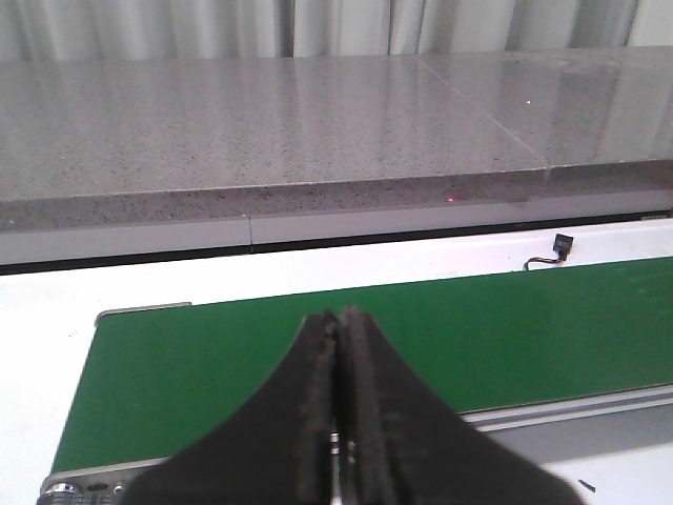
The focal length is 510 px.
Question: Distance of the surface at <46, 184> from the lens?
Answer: 59.4 cm

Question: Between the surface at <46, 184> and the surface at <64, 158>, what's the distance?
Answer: 7.3 cm

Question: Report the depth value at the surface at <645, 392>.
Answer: 37.8 cm

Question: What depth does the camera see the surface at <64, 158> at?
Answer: 65.5 cm

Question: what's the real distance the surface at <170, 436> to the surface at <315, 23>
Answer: 100.6 cm

